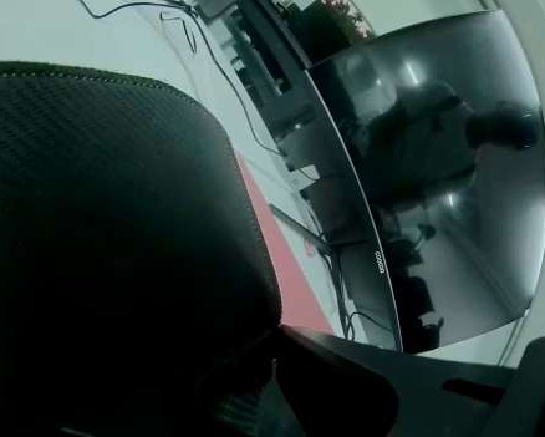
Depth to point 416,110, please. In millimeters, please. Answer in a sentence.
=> Point 416,110 is at a depth of 194 mm.
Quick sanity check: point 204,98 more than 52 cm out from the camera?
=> No
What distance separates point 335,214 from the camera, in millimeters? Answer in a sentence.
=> The estimated depth of point 335,214 from the camera is 376 mm.
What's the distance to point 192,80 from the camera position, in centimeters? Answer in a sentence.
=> Looking through the camera, point 192,80 is about 20.0 cm away.
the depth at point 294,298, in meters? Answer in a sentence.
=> From the viewpoint of this photo, point 294,298 is 0.218 m away.
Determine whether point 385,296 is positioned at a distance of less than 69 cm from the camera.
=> Yes
